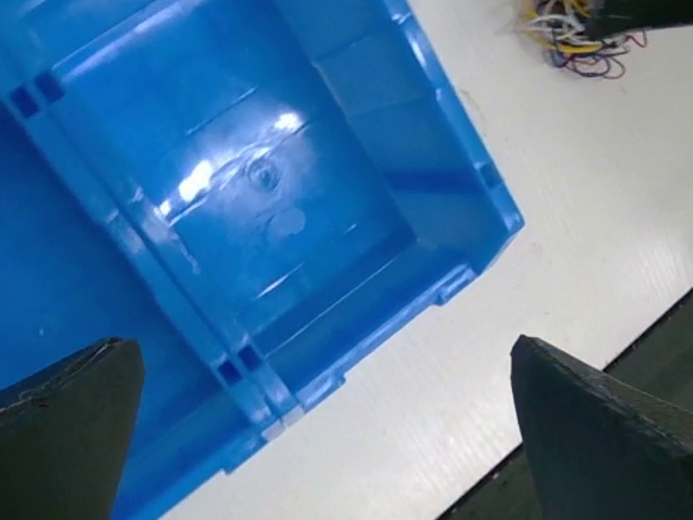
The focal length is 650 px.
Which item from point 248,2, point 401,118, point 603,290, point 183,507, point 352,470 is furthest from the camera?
point 603,290

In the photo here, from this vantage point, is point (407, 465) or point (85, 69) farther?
point (407, 465)

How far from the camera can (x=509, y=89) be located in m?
0.434

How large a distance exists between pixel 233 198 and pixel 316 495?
20.4 centimetres

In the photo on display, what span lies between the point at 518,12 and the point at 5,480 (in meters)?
0.425

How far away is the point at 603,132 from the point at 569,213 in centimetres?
6.2

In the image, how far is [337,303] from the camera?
402 mm

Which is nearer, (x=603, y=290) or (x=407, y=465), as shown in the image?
(x=407, y=465)

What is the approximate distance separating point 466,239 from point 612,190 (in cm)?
17.5

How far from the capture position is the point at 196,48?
0.359m

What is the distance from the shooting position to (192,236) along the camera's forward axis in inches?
14.63

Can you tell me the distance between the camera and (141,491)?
34.0 centimetres

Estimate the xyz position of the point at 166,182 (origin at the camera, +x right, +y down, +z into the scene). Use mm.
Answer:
(-102, -44, 363)

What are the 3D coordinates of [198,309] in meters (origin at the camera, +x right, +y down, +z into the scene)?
(-0.062, 0.021, 0.267)

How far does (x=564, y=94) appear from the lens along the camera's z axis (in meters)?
0.450

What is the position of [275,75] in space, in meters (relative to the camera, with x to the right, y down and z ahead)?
(-0.042, -0.107, 0.376)

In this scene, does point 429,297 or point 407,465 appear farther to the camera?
point 407,465

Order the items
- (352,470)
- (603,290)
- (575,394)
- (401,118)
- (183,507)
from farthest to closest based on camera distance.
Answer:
(603,290) > (352,470) > (183,507) > (401,118) > (575,394)

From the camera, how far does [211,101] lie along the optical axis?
0.366 meters

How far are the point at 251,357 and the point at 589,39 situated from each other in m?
0.304

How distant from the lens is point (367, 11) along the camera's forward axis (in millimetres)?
294

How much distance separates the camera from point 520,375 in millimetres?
144
